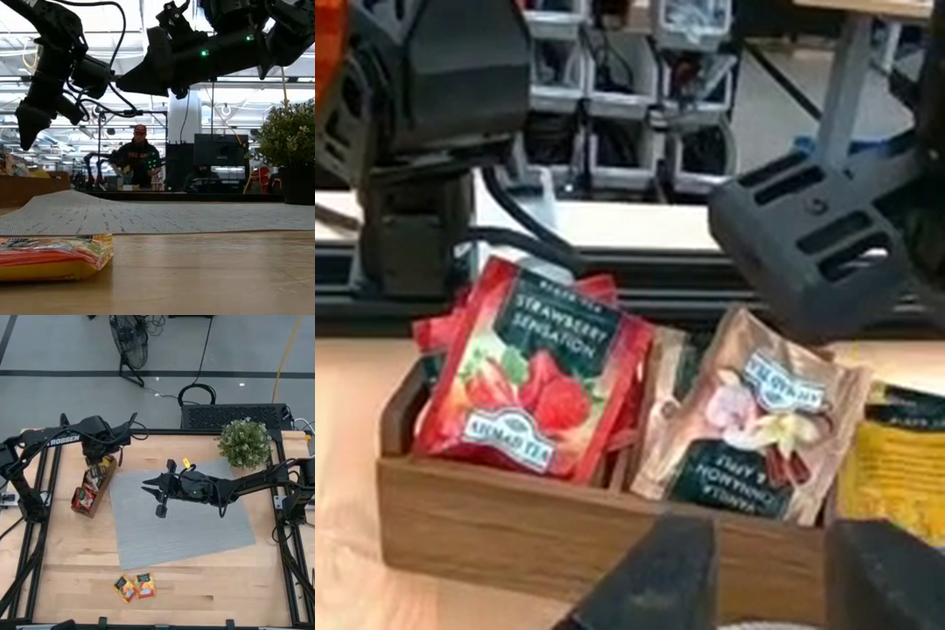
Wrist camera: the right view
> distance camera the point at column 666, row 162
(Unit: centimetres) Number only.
211.2
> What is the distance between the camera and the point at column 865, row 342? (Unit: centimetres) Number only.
53.5
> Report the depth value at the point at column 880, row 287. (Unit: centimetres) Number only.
25.8
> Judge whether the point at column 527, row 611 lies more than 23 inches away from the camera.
No.
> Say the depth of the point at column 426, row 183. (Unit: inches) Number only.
18.1
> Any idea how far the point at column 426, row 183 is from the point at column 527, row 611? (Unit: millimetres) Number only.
220
